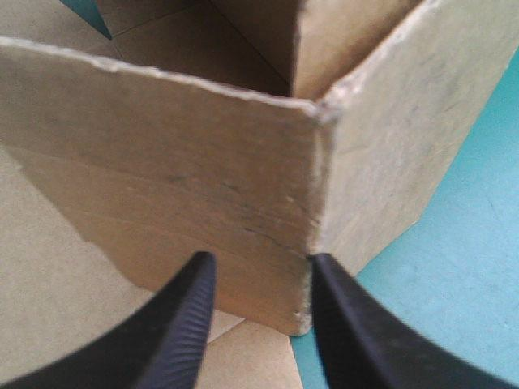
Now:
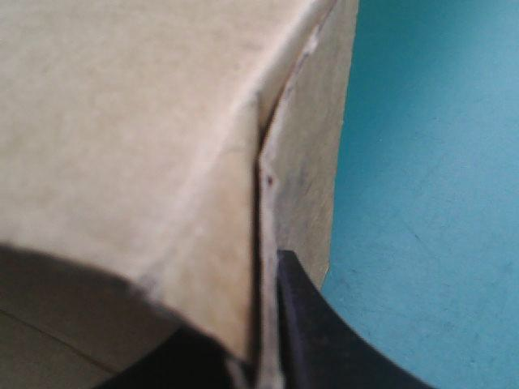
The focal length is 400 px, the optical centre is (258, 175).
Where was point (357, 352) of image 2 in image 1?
on the gripper
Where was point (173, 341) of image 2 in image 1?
on the gripper
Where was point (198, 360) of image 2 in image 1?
on the gripper
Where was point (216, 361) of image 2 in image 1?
on the gripper
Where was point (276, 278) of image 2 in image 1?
on the gripper
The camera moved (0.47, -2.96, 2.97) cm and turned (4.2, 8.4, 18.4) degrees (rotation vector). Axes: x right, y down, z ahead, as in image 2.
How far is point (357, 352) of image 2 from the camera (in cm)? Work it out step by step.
In image 1: it moves with the camera, so can't triangulate
Depth ≈ 7.1 cm
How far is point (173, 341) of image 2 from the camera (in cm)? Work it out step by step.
In image 1: it moves with the camera, so can't triangulate
Depth ≈ 7.3 cm
